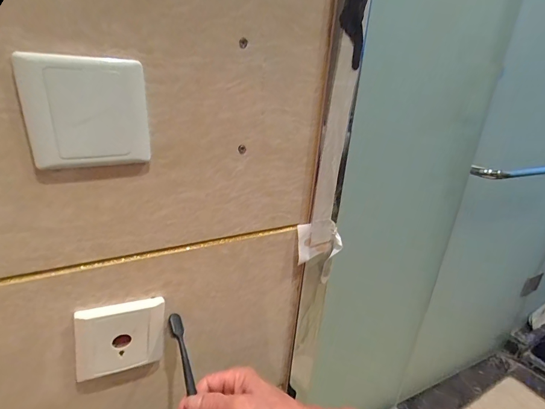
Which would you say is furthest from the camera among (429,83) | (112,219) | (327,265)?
(429,83)

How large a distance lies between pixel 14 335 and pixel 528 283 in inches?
54.28

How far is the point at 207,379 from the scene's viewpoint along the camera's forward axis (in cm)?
35.6

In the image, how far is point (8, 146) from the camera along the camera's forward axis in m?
0.259

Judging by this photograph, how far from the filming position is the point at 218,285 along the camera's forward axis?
0.404 m

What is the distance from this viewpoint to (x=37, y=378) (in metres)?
0.340

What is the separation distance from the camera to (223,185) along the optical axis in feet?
1.175

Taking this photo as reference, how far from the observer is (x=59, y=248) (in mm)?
301

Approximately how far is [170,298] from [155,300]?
0.058 feet

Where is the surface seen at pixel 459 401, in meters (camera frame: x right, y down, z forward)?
(0.603, 0.635, 1.055)

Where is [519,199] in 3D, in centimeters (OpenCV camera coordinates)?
(73.8, -1.6, 96.7)

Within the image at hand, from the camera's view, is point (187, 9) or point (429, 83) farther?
point (429, 83)

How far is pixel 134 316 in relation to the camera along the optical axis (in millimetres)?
351

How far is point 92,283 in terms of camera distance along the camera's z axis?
1.069 feet

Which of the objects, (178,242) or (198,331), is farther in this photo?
(198,331)

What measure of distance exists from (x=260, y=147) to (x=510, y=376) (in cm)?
128.2

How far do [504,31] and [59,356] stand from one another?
0.785 metres

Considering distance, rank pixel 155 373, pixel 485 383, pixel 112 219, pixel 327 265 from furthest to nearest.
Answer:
pixel 485 383, pixel 327 265, pixel 155 373, pixel 112 219

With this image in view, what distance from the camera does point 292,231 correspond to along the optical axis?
0.423 meters

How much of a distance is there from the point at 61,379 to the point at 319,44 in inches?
16.99

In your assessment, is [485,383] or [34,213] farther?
[485,383]

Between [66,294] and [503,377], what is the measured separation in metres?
1.338

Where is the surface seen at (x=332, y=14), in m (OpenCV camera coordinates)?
(0.061, -0.191, 0.334)
